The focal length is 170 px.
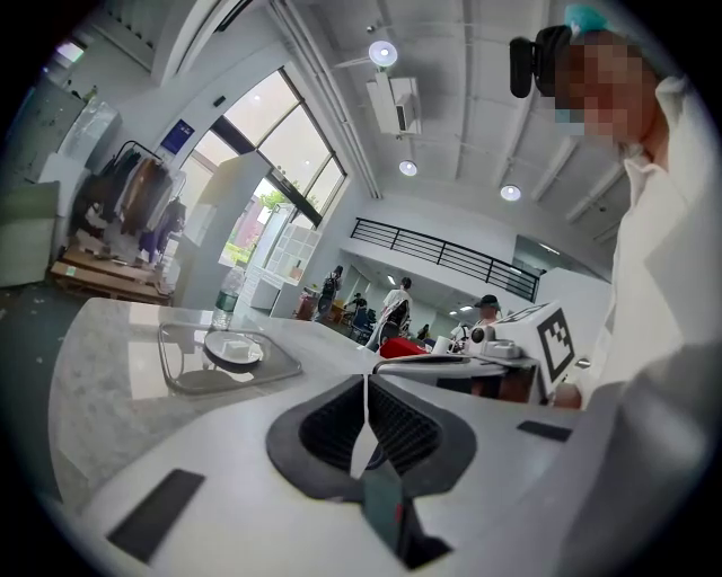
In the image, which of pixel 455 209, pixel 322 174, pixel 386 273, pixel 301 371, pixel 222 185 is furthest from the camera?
pixel 386 273

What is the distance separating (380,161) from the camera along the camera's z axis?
17.432 ft

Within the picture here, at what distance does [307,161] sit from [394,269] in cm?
419.4

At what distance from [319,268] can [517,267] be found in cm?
602.4

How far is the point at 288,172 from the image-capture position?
10.814 feet

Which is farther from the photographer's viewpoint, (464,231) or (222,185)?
(464,231)

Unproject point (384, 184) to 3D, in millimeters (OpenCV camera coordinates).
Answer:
(782, -4041, 5903)

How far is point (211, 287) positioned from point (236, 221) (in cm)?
73.1

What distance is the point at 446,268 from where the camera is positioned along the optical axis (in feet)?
14.948

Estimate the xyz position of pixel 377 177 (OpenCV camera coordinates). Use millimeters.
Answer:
(509, -4199, 5696)

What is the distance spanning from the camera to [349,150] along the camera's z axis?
406.8 cm

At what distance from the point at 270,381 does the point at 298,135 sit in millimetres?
4833

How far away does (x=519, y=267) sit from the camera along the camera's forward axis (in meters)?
4.158

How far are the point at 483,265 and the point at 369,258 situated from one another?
3.490 metres

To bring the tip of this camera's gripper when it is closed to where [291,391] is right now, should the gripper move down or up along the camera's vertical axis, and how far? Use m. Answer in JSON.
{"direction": "down", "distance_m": 0.199}

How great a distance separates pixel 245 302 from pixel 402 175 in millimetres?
6532

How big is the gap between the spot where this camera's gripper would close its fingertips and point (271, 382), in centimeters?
38.2

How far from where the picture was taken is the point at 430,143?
3.901m

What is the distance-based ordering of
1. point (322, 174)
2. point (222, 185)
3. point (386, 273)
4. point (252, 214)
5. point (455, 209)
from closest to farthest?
point (222, 185) → point (252, 214) → point (322, 174) → point (455, 209) → point (386, 273)

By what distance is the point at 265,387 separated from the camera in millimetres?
329

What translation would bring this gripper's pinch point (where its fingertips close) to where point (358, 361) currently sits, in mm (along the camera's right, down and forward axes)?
(-35, 295, 671)

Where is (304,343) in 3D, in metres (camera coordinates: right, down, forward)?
(-0.260, 0.237, 0.700)

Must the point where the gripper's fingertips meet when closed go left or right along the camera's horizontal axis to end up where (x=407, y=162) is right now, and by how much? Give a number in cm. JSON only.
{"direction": "right", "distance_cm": 122.2}

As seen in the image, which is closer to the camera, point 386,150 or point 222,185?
point 222,185

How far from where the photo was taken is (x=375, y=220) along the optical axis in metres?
5.666

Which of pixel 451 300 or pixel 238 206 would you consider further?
pixel 451 300

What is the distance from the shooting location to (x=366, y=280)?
24.400 feet
